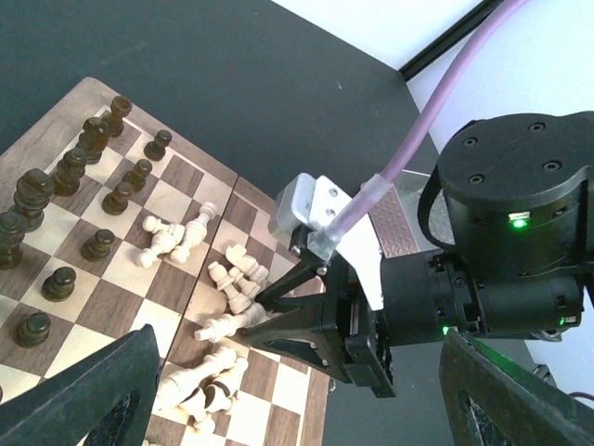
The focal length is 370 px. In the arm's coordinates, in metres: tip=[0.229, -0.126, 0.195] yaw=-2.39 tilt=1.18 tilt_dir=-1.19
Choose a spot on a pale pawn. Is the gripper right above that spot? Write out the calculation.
Pale pawn: pixel (195, 234)
Where the gripper would land: (107, 408)
Error right in the image ≈ 0.023 m
Error up in the image ≈ 0.117 m
Image right, in the arm's axes = (cos(yaw), sin(yaw)) = (cos(-2.39), sin(-2.39)) = (-0.731, -0.683)
Image up, in the arm's axes = (-sin(yaw), cos(yaw)) = (0.683, -0.731)
Move = error right × image right + error up × image up = 0.023 × (-0.731, -0.683) + 0.117 × (0.683, -0.731) = (0.063, -0.101) m
Target = tip + move = (0.229, -0.126) + (0.063, -0.101) = (0.292, -0.227) m
Length of the move = √(0.063² + (-0.101)²) = 0.119 m
Lined up (within 0.02 m)? 0.119 ≥ 0.02, so no
